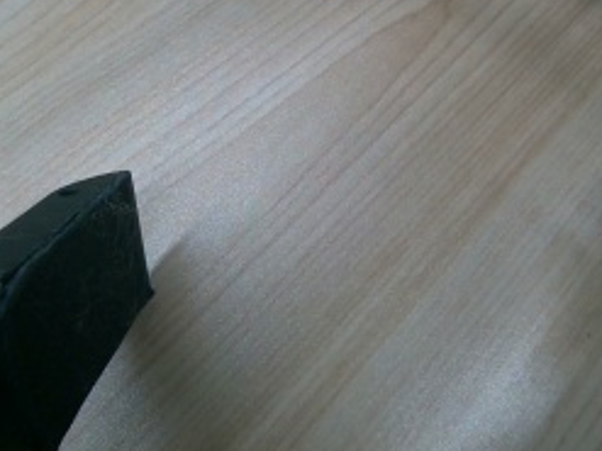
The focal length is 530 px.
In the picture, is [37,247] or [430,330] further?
[430,330]

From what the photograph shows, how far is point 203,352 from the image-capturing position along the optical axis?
0.316ft

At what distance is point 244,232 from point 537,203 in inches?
2.30

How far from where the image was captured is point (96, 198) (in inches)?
3.07

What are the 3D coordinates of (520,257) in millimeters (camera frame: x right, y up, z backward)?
(42, -6, -98)

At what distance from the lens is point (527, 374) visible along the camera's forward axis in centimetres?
9.1

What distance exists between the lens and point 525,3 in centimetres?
12.1

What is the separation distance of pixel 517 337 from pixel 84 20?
11.7 centimetres

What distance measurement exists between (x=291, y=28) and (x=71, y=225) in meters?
0.074

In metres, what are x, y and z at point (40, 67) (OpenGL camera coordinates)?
(-0.058, 0.035, -0.122)

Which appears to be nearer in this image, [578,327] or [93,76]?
[578,327]

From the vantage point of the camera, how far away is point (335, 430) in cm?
9.0

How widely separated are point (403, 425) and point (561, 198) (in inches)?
2.14

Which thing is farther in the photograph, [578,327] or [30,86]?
[30,86]

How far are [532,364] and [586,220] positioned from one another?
0.103 feet

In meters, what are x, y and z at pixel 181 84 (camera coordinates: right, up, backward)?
(-0.026, 0.031, -0.118)

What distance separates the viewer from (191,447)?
0.091 m

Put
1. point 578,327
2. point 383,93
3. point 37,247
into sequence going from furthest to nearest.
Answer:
point 383,93
point 578,327
point 37,247

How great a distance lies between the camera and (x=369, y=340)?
0.311ft

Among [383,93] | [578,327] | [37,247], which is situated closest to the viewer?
[37,247]

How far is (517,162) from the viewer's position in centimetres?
10.6

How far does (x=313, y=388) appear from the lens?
0.303ft

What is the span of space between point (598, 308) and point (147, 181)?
0.091 meters
